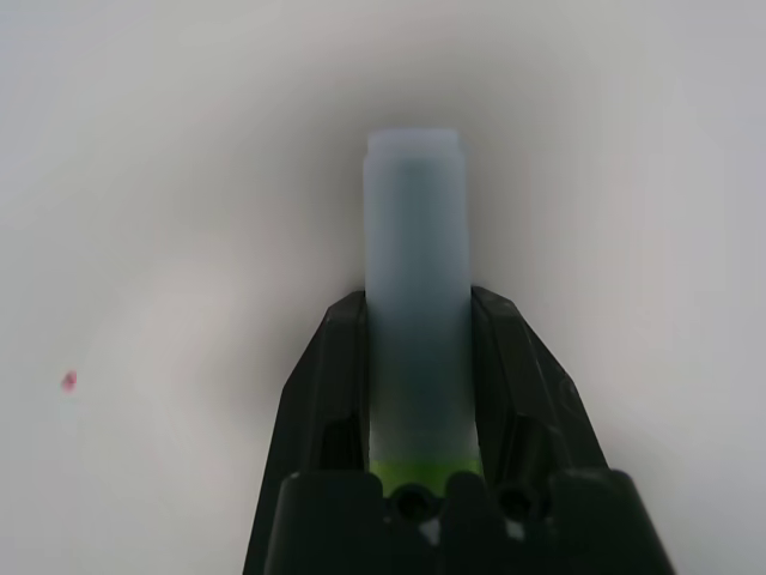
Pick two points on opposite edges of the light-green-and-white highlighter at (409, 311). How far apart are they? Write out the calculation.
Physical size ≈ 2.3 cm
Endpoints: (368, 312), (471, 310)
Size in pixels = √((471 − 368)² + (312 − 310)²) = 103 px
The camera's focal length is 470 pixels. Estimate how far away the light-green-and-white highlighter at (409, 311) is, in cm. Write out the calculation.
Depth = focal length × physical size / size in pixels = 470 × 2.3 / 103 = 10.5 cm
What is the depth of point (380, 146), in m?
0.113
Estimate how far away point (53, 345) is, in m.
0.129
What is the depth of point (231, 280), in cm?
12.3
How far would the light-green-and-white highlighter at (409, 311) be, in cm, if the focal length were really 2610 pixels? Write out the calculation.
Depth = focal length × physical size / size in pixels = 2610 × 2.3 / 103 = 58.3 cm
